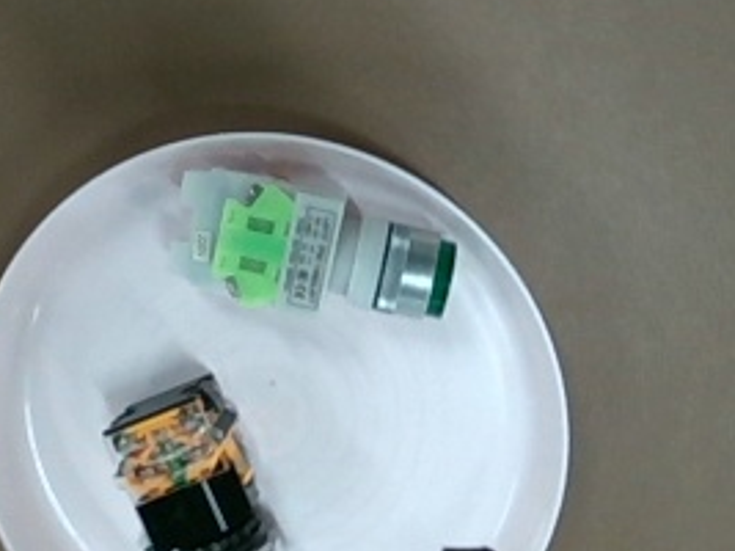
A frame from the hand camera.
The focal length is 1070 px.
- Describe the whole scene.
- A round white plate sits on a plain brownish surface. It holds a pale switch-like part with a bright green section and a dark green cap, and a black and orange electrical part. The plate and the black and orange part are cut off by the edges of the photo.
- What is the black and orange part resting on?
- The black and orange part is resting on the white plate.
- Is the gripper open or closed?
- Can't tell from this view
- Length of the straight line joining the switch at <196, 486> and the spot at pixel <618, 196>? Tell me briefly.
- Roughly 15.3 centimeters in a straight line.
- How far is the spot at pixel <703, 205> from where the picture was taken? Tell me briefly.
- I'd say 33.3 centimeters.
